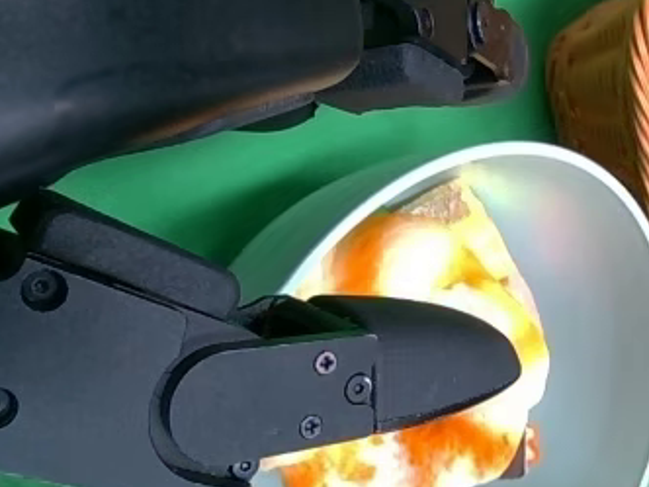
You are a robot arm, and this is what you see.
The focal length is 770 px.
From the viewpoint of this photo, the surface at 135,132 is 7.1 cm away.
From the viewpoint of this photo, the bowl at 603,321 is 28.5 cm away.
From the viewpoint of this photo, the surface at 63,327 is 9.0 cm away.
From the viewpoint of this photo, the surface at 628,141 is 28.7 cm away.
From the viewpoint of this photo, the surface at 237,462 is 10.5 cm away.
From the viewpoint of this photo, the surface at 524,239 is 28.0 cm away.
